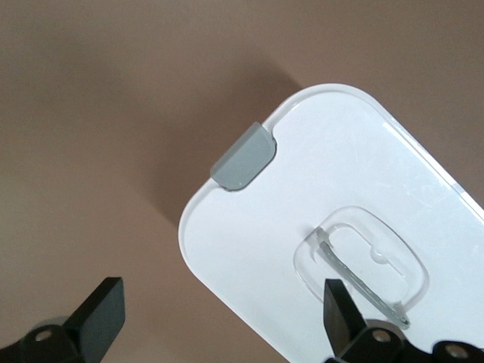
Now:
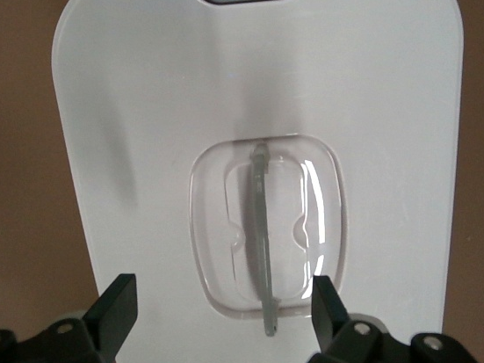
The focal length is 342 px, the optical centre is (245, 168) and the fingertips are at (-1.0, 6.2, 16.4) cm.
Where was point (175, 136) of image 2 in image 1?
[273, 259]
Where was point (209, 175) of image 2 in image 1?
[305, 264]
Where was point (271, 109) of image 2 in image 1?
[310, 210]
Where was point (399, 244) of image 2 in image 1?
[439, 222]
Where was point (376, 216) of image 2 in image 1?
[411, 217]
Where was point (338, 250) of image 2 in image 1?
[408, 250]
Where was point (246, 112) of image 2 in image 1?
[299, 223]
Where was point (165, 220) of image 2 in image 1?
[301, 304]
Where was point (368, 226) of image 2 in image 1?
[412, 225]
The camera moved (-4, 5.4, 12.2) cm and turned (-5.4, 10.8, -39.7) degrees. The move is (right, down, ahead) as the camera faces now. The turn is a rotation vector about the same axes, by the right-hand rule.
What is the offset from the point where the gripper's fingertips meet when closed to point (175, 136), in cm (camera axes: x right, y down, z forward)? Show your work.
Match in image 1: (273, 259)
Lens distortion: small
Without the rotation = (273, 259) rotated by (5.4, -10.8, 39.7) degrees = (159, 204)
Shift in y = 204 − 136 = 68 px
Pixels from centre = 204 − 168 = 36 px
Depth = (focal length × move down − pixels from centre × move ahead) ÷ shift = (342 × 5.4 − 36 × 12.2) ÷ 68 = (1846.8 − 439.2) ÷ 68 = 1407.6 ÷ 68 = 20.7 cm
Right of the camera = (x − centre x) × depth ÷ focal length = (175 − 245) × 20.7 ÷ 342 = -4.2 cm
Down from the camera = (y − centre y) × depth ÷ focal length = (136 − 168) × 20.7 ÷ 342 = -1.9 cm
From the fingertips = (right, down, depth) − fingertips = (-4.2, -1.9, 20.7) − (-1.0, 6.2, 16.4) = (-3.2, -8.1, 4.3) cm
Between the fingers? no
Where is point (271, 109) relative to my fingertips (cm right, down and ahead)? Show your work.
Match in image 1: (310, 210)
Lens distortion: small
Without the rotation = (310, 210) rotated by (5.4, -10.8, 39.7) degrees = (219, 190)
Shift in y = 190 − 109 = 81 px
Pixels from centre = 190 − 168 = 22 px
Depth = (focal length × move down − pixels from centre × move ahead) ÷ shift = (342 × 5.4 − 22 × 12.2) ÷ 81 = (1846.8 − 268.4) ÷ 81 = 1578.4 ÷ 81 = 19.5 cm
Right of the camera = (x − centre x) × depth ÷ focal length = (271 − 245) × 19.5 ÷ 342 = 1.5 cm
Down from the camera = (y − centre y) × depth ÷ focal length = (109 − 168) × 19.5 ÷ 342 = -3.4 cm
From the fingertips = (right, down, depth) − fingertips = (1.5, -3.4, 19.5) − (-1.0, 6.2, 16.4) = (2.5, -9.6, 3.1) cm
Between the fingers? no
